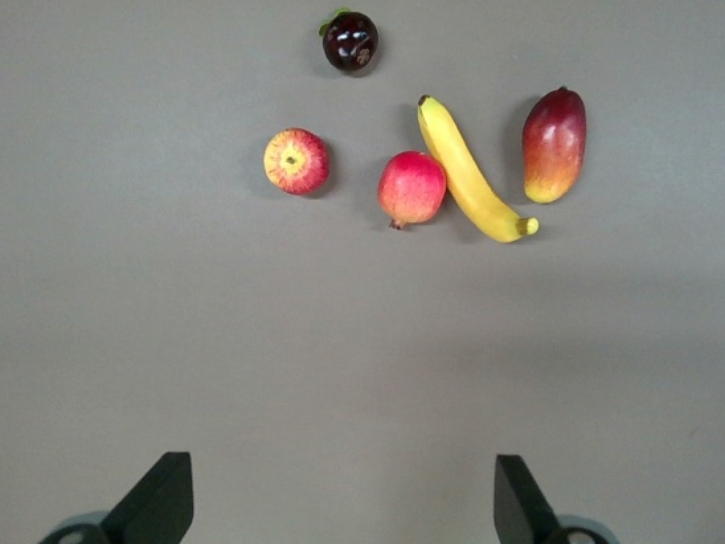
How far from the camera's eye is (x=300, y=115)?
614 mm

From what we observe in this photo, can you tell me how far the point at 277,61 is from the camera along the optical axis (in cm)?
60.8

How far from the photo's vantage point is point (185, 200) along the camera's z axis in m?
0.637

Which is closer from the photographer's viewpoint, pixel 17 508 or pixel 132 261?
pixel 132 261

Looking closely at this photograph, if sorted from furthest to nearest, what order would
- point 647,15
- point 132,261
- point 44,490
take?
point 44,490 → point 132,261 → point 647,15

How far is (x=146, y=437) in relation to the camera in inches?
26.88

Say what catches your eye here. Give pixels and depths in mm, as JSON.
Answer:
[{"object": "round red fruit", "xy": [412, 188], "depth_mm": 545}, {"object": "dark purple fruit", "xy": [349, 41], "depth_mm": 553}, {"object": "red-yellow mango", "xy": [554, 144], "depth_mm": 542}, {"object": "yellow banana", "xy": [471, 170], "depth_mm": 572}]

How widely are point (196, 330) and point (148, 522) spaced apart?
1.835 feet

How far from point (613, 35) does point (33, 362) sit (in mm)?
821

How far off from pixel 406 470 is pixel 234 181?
427 millimetres

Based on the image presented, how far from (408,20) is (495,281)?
32.0 centimetres

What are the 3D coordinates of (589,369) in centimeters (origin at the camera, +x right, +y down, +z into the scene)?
(28.2, 12.2, 62.5)

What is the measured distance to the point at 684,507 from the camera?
2.096ft

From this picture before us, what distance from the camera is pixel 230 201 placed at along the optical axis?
634mm

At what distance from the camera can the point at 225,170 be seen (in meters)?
0.629

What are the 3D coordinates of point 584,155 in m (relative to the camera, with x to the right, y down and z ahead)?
(0.243, -0.128, 0.558)

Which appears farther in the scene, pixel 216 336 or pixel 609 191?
pixel 216 336

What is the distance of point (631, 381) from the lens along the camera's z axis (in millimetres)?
623
